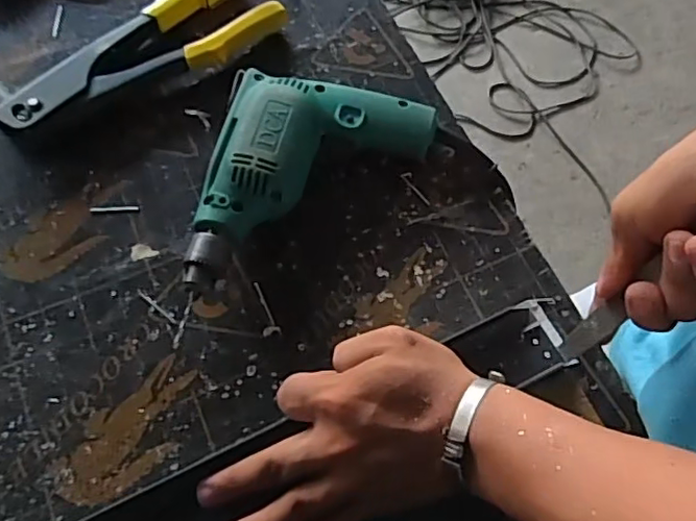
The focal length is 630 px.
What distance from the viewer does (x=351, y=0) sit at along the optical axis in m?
0.582

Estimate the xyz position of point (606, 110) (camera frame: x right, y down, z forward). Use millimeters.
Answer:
(640, -370, 1508)

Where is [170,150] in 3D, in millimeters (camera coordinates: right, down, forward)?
(-145, -91, 521)

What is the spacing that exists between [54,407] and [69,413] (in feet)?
0.036

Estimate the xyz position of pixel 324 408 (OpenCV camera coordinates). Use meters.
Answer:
(-0.013, 0.081, 0.345)

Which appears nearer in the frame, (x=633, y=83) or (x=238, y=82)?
(x=238, y=82)

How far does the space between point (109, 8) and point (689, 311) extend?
54.2 cm

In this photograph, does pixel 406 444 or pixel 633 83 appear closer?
pixel 406 444

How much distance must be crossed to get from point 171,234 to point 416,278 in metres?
0.191

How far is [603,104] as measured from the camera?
4.960 feet

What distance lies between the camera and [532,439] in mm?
300

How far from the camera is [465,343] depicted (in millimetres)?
397

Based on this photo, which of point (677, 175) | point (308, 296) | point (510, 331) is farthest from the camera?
point (308, 296)

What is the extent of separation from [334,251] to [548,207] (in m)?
1.036

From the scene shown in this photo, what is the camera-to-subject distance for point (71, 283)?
0.474m

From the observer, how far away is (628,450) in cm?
27.4

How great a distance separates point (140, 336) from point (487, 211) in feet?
0.915

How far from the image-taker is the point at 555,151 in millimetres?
1460

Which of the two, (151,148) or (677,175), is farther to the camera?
(151,148)

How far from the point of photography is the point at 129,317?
46.4 cm

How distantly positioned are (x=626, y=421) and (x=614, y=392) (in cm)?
2.2

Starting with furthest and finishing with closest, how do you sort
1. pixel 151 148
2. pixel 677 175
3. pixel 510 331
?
pixel 151 148 → pixel 510 331 → pixel 677 175

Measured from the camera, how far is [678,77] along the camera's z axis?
5.126 ft
